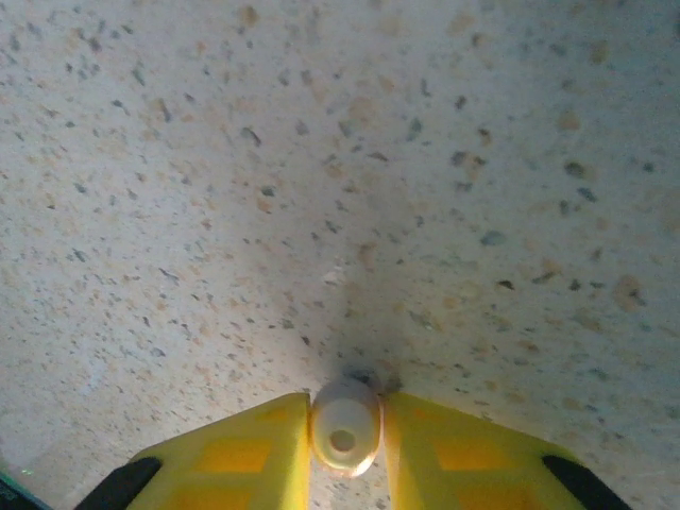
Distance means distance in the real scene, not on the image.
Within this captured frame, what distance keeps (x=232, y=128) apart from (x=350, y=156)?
0.025 meters

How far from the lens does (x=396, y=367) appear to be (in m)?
0.086

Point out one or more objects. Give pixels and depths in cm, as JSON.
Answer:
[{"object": "small whitish earbud", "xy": [345, 434], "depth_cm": 8.5}]

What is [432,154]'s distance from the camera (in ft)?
0.205

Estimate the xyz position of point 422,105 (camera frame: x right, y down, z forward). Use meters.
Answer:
(0.012, -0.022, 0.060)

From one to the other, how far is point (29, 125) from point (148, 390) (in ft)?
0.301

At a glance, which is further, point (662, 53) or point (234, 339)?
point (234, 339)

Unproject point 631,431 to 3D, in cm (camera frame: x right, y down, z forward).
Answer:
(4.7, 2.8, 6.7)

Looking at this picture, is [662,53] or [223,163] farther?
[223,163]

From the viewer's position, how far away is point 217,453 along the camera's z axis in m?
0.071

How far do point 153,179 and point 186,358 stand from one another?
2.22 inches

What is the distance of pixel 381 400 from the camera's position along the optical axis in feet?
0.301

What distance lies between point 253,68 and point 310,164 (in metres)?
0.019

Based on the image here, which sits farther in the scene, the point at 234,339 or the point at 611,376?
the point at 234,339

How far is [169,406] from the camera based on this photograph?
14.5 cm

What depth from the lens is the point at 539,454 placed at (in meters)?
0.063

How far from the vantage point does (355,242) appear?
3.01 inches

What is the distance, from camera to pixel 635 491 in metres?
0.072
